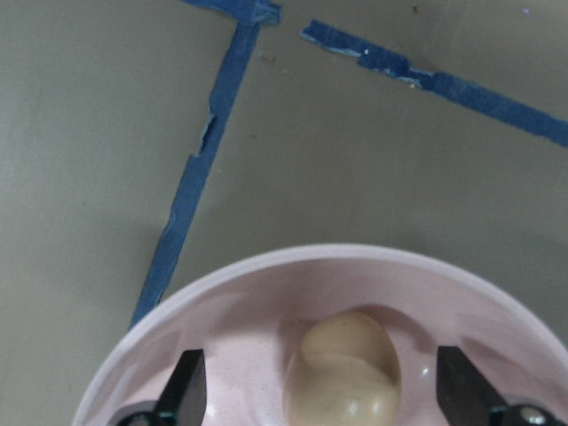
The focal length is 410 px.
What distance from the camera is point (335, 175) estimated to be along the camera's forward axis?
17.1 centimetres

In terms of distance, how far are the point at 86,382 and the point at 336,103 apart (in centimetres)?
16.2

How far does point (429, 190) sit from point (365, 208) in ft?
0.092

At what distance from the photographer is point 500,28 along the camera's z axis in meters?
0.165

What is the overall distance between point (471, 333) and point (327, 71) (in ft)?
0.399

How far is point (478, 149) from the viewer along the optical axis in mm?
170

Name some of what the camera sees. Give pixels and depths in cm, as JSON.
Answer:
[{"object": "brown egg", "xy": [342, 373], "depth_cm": 14.3}, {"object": "pink bowl", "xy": [248, 301], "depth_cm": 16.5}]

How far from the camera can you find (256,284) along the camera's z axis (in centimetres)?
16.4

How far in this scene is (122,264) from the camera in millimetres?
175

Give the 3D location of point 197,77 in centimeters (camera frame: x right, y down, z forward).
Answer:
(-3.7, -5.5, 16.7)

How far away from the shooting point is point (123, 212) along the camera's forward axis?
0.173m

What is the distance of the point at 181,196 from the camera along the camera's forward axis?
17.2 centimetres

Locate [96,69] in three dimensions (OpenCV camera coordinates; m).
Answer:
(-0.078, -0.058, 0.167)

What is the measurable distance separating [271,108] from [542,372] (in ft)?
0.514

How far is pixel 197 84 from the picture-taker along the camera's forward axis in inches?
6.60
